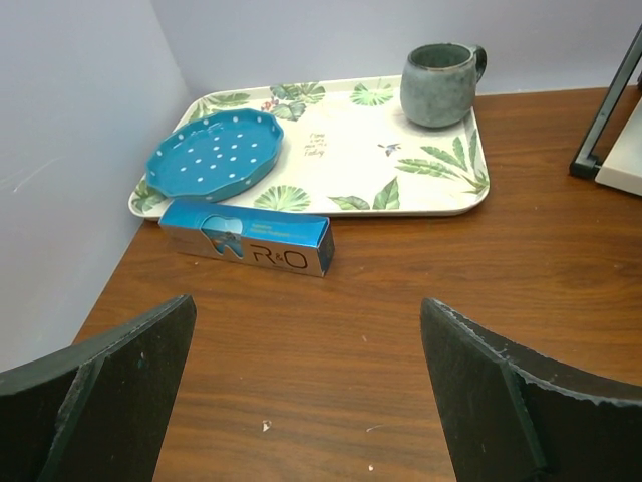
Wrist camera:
Would you mind estimating how wide the box is? A rough figure will do.
Maybe 60 mm.

What's the distance to the box from the camera position? A rough figure will do.
The camera is 376 mm from the box.

How far does the box extend at its longest? A rough figure will do.
It comes to about 191 mm.

